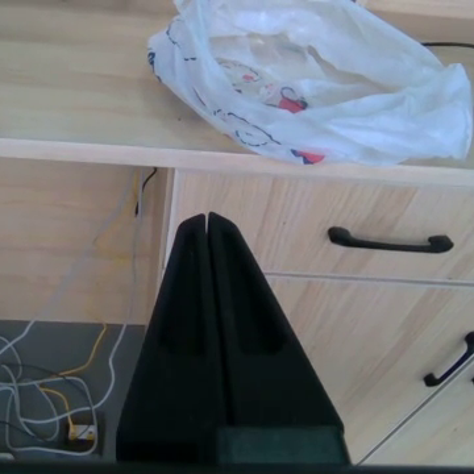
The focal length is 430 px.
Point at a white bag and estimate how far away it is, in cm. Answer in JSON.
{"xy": [298, 73], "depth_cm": 49.0}
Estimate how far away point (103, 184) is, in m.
0.945
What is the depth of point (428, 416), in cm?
71.5
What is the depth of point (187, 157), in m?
0.362
